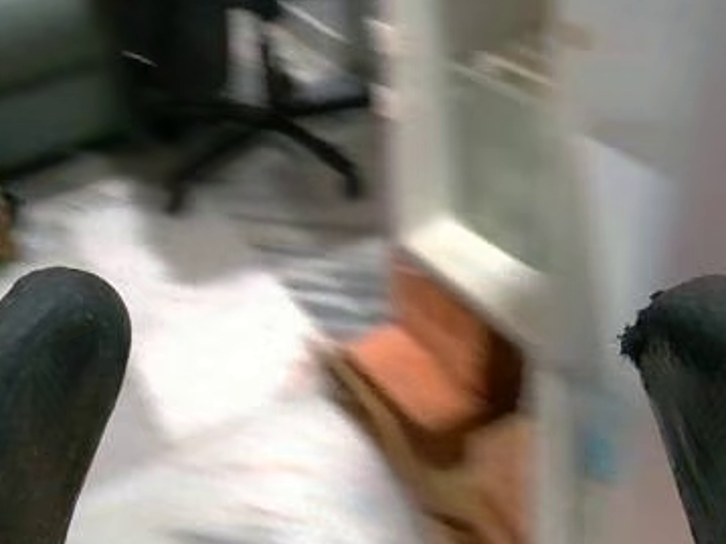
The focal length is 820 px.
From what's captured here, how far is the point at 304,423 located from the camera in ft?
3.656

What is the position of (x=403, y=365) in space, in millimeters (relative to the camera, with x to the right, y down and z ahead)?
(52, 125, 1096)

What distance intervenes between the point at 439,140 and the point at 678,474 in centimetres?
91.3

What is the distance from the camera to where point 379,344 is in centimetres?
113.4

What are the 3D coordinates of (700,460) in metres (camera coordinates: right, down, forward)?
(0.037, 0.021, 0.091)

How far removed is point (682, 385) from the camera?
0.094 metres

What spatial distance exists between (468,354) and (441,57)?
0.363 metres

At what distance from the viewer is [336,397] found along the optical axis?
1147 millimetres

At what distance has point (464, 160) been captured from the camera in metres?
1.003

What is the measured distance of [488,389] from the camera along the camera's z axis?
3.428ft

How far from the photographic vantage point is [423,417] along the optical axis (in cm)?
101.9

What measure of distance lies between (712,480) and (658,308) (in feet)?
0.067

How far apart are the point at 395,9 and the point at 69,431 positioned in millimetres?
859

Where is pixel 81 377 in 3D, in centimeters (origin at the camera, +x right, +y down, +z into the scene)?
(-3.1, 1.2, 8.8)

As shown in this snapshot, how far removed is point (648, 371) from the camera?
10.3 centimetres

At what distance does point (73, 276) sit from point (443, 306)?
0.950 meters

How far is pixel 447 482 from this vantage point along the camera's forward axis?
1.004 metres
